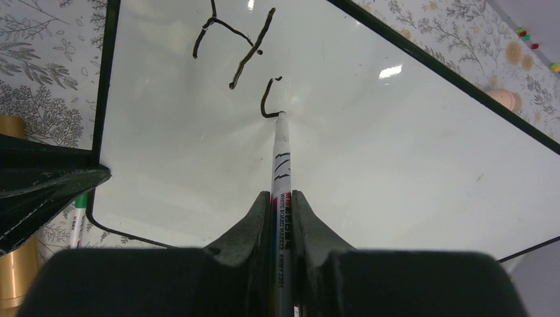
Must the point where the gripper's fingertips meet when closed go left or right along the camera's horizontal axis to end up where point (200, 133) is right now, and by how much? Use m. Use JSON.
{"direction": "left", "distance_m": 0.056}

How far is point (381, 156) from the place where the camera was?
20.1 cm

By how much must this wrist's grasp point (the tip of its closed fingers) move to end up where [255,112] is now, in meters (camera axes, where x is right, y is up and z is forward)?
(-0.017, 0.049, 0.031)

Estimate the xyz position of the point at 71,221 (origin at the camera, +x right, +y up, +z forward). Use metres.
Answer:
(-0.231, -0.065, 0.309)

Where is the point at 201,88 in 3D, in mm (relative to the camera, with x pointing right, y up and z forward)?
(-48, 43, 169)

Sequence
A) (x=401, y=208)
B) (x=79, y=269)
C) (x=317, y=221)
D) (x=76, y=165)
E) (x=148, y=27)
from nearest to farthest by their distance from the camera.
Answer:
1. (x=79, y=269)
2. (x=317, y=221)
3. (x=148, y=27)
4. (x=76, y=165)
5. (x=401, y=208)

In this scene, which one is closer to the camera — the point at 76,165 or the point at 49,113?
the point at 76,165

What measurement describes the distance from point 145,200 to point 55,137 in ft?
0.44

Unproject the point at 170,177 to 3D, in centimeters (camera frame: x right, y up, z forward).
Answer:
(-9.2, -1.3, 23.5)

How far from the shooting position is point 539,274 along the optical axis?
545mm

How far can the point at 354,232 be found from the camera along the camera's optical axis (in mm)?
285

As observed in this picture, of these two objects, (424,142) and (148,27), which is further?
(424,142)

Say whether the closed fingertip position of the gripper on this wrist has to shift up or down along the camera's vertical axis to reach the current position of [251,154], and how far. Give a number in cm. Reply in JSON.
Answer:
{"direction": "up", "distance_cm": 2.3}

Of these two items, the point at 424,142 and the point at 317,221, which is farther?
the point at 424,142

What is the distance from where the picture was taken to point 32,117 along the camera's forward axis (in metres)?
0.29

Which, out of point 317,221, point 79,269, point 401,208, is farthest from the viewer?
point 401,208

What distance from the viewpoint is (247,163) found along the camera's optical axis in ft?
0.71

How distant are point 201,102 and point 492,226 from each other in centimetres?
27.2

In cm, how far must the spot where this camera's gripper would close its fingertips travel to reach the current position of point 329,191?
9.5

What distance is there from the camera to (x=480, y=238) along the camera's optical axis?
0.906 feet

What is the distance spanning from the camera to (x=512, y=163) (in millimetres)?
199

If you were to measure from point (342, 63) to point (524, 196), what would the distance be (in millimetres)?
194

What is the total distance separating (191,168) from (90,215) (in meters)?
0.15

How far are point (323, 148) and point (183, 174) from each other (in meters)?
0.12

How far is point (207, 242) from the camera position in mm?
316

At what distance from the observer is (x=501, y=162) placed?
0.654 ft

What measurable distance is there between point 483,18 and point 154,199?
56.4cm
